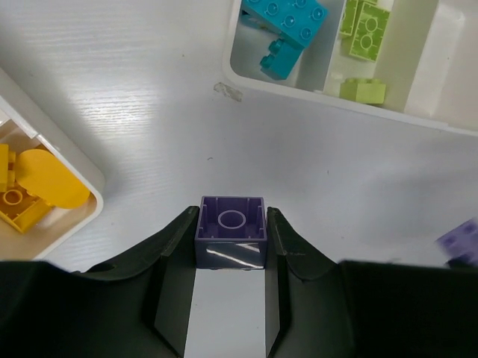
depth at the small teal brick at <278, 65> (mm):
261
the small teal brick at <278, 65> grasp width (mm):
24
